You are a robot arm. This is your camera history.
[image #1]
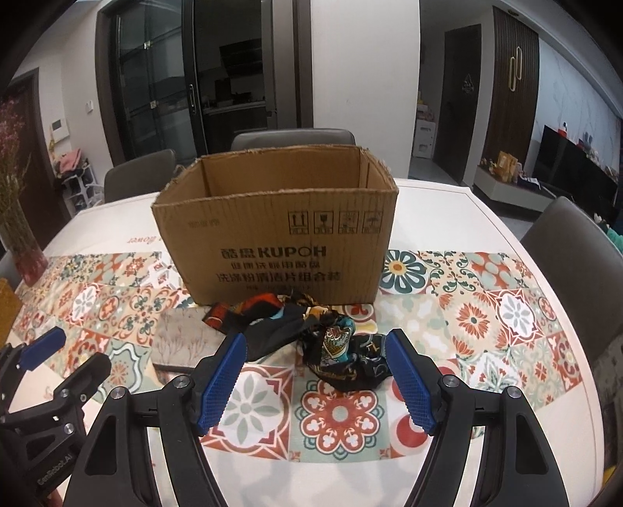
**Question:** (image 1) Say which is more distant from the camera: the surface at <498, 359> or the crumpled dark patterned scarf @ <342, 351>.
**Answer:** surface at <498, 359>

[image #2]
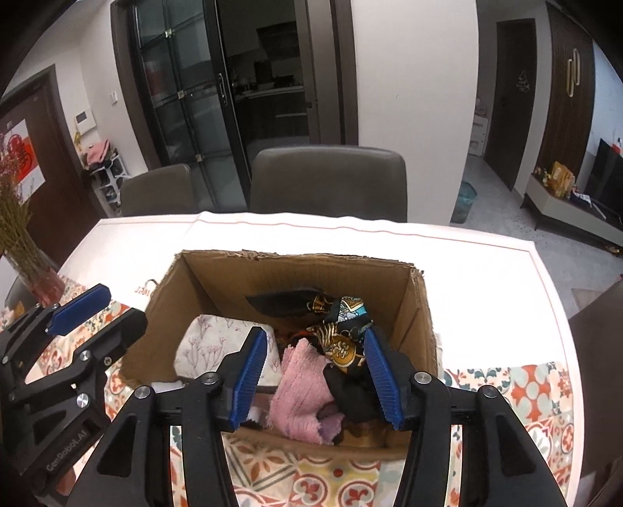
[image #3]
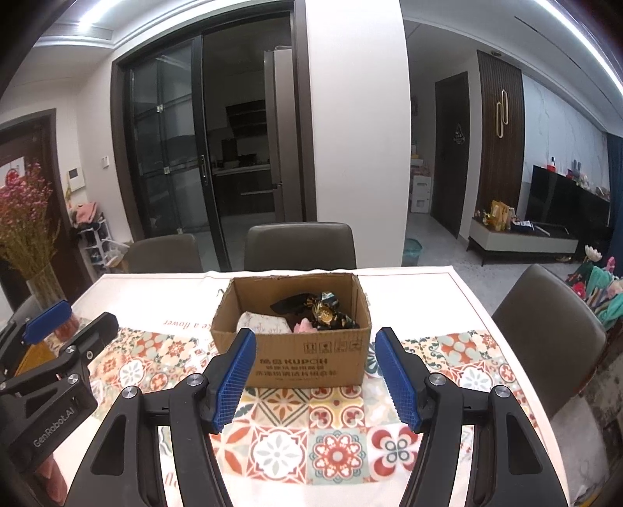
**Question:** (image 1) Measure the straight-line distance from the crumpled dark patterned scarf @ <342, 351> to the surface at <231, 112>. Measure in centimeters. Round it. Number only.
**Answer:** 349

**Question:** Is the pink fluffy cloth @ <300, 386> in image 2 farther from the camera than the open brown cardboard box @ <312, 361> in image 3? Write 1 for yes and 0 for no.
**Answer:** 0

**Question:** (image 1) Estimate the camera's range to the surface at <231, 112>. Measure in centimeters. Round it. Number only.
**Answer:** 263

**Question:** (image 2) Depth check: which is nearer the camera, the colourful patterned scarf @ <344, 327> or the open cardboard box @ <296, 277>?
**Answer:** colourful patterned scarf

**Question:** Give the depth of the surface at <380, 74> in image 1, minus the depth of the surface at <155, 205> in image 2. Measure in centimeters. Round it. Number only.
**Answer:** 33

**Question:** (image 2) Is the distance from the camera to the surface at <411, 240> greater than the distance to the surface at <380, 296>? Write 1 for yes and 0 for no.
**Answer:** 1

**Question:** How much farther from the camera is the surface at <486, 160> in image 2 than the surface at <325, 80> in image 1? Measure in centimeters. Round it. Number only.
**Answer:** 141

